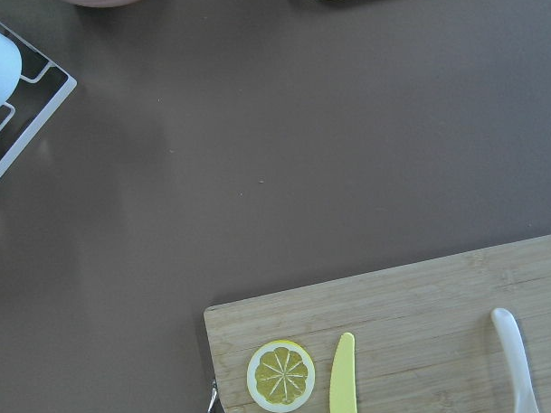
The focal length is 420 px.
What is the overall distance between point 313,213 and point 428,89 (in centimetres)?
16.4

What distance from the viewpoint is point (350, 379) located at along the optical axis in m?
0.355

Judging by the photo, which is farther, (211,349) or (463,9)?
(463,9)

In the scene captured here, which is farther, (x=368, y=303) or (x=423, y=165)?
(x=423, y=165)

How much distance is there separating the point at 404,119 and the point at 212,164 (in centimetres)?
18.8

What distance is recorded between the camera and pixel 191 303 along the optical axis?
38.3 centimetres

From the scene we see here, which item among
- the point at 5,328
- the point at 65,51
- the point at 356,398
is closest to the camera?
the point at 356,398

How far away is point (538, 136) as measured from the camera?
39.9cm

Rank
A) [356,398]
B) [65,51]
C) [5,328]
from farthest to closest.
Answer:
[65,51]
[5,328]
[356,398]

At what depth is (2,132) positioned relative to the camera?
1.253ft

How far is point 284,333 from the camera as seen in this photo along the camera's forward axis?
1.195 ft

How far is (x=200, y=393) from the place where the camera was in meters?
0.373

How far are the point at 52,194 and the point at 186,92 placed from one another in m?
0.160

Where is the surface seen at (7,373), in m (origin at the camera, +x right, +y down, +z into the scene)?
(-0.242, 0.152, 0.377)

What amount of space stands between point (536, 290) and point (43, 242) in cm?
44.6

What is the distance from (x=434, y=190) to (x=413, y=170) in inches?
1.04

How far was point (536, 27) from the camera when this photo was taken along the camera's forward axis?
413mm

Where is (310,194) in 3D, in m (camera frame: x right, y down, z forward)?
(0.033, -0.011, 0.395)

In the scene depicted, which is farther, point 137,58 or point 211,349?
point 137,58

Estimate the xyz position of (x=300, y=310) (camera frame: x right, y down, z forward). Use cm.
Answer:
(2.2, 9.1, 36.7)

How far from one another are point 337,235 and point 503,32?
0.259 meters

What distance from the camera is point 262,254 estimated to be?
1.273ft

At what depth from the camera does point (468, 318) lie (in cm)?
36.4
